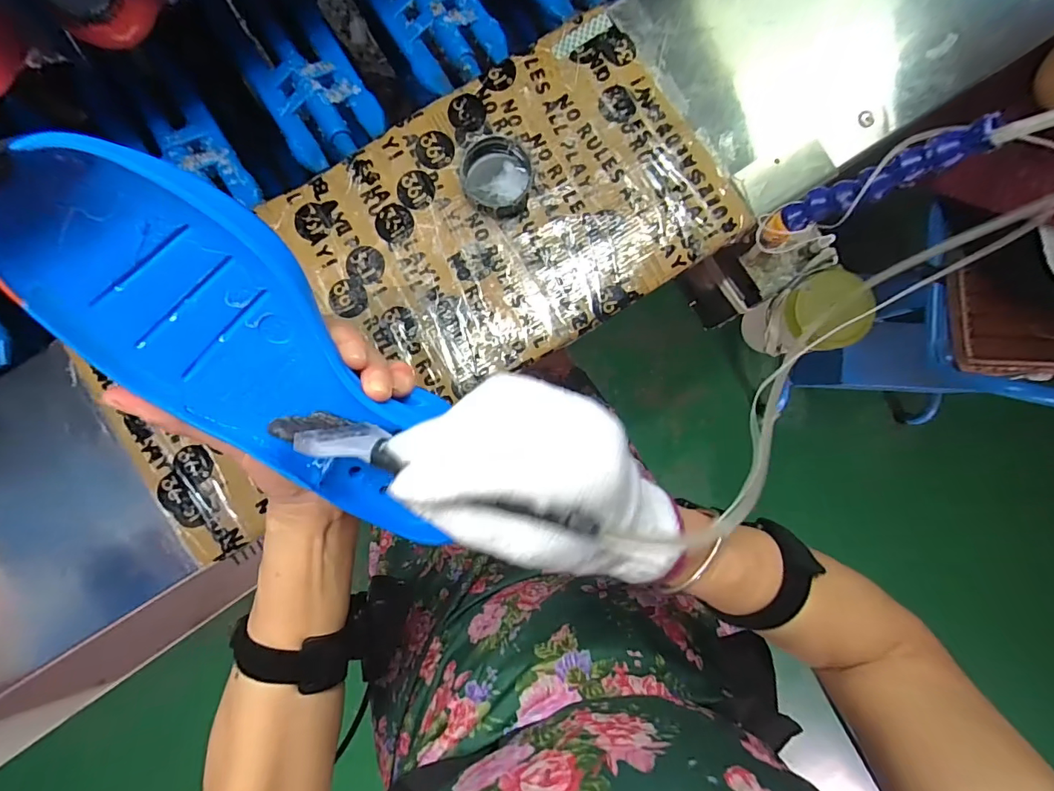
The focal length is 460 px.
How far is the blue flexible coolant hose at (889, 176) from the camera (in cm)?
34.4
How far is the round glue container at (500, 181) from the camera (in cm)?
39.7
